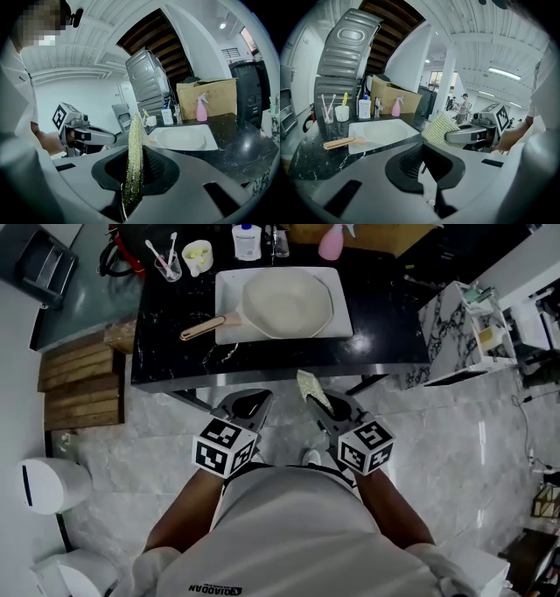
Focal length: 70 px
Seen from the camera, the pan at pixel (181,139) lies at a depth of thirty-five centimetres.
From where the picture was taken, point (104,95) is about two hundred thirteen centimetres away.
The estimated distance from the pan at pixel (181,139) to point (142,100) is eighty-six centimetres.
As the crow flies, point (97,112) to point (119,89) is one hundred thirty-six centimetres.
The picture puts point (124,85) at a depth of two hundred ninety-four centimetres.
The picture puts point (89,83) at a depth of one hundred seventy-six centimetres.
From where the picture was taken, point (142,100) is about one hundred ten centimetres away.
